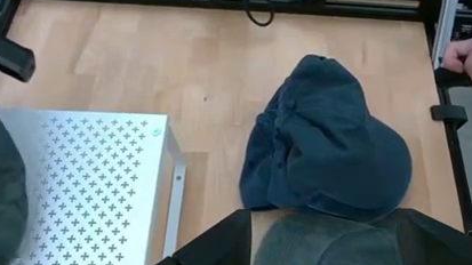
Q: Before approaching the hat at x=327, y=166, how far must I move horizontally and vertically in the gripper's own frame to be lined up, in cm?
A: Move the gripper 3.4 cm to the right and 10.2 cm down.
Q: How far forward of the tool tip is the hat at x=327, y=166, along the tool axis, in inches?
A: The hat at x=327, y=166: 12.0 in.
